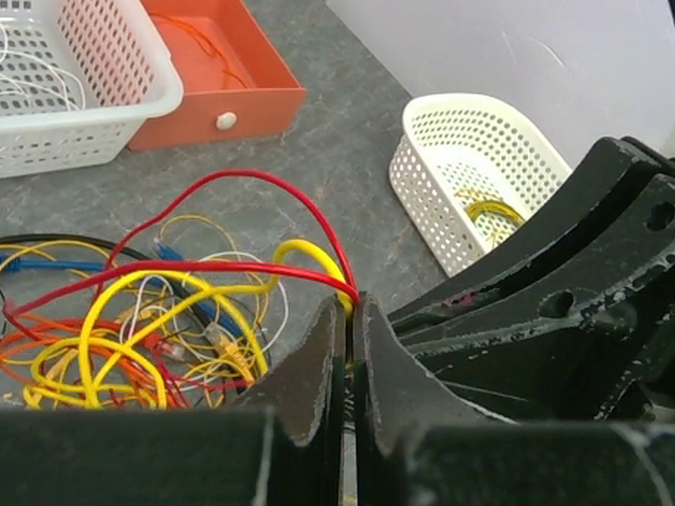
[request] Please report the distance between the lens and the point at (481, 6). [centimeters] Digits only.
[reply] 75.6
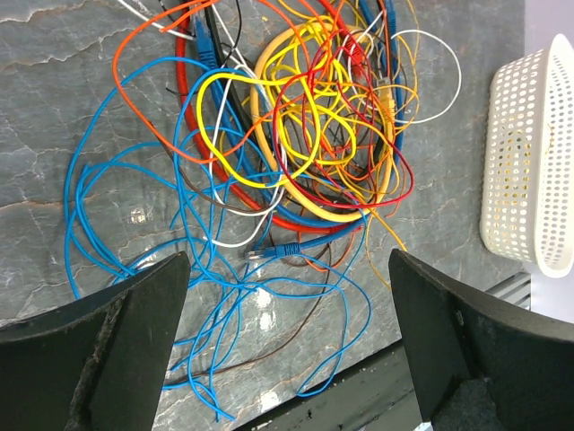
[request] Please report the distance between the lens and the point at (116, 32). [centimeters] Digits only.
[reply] 20.4
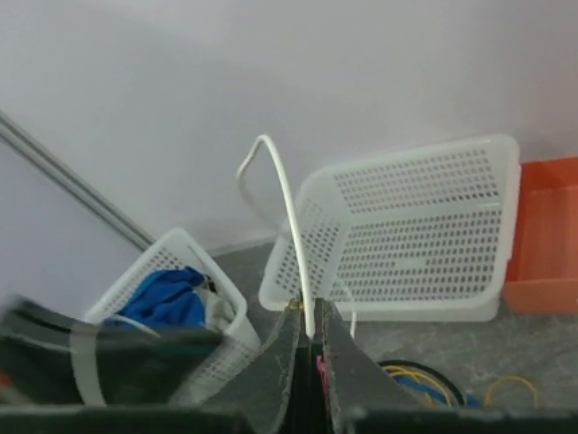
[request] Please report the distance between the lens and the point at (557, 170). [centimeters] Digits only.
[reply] 67.7
